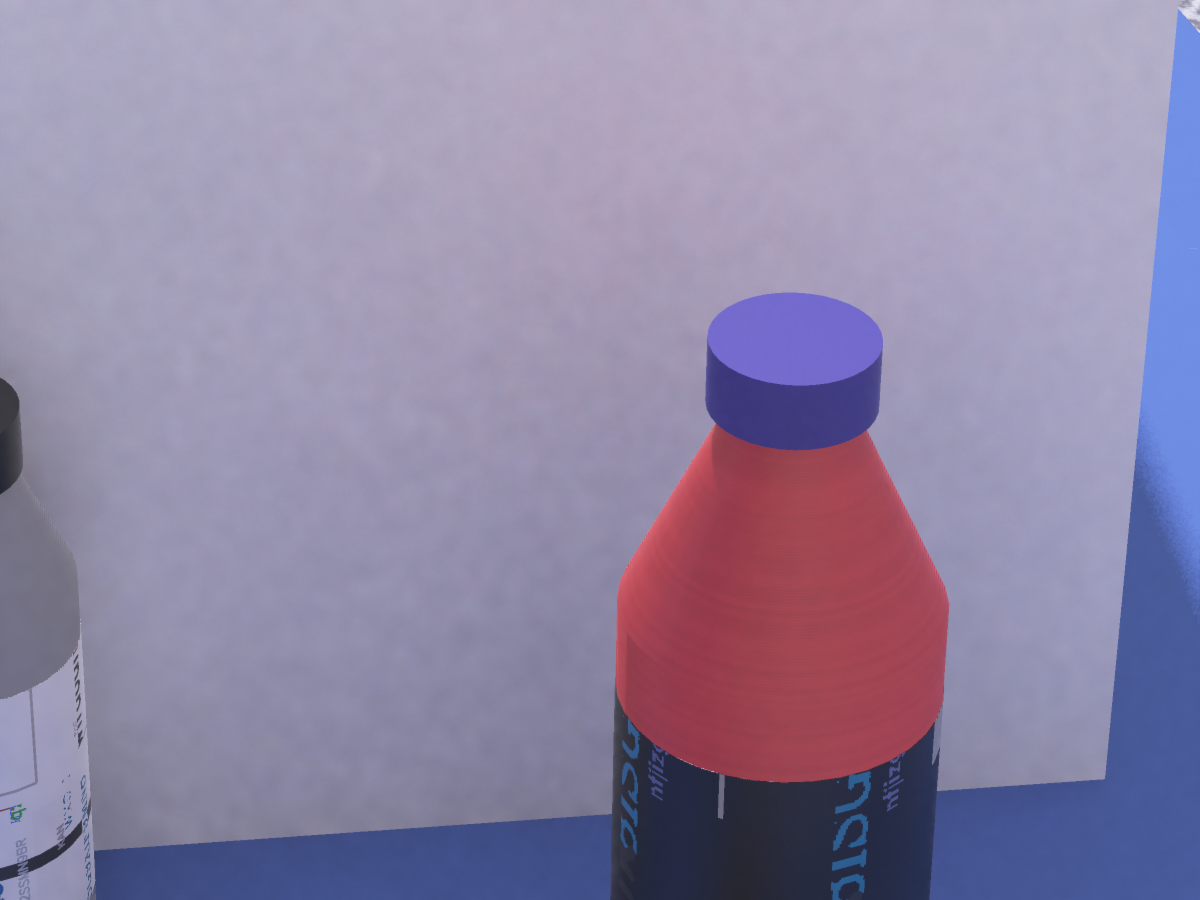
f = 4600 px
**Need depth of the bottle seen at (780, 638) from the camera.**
about 78.9 centimeters

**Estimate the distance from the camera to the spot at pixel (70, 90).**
about 85.6 centimeters

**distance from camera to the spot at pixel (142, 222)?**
about 87.3 centimeters

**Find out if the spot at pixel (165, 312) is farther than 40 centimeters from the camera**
yes

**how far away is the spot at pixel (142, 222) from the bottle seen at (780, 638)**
about 16.3 centimeters

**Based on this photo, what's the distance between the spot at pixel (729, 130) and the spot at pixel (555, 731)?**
about 14.4 centimeters

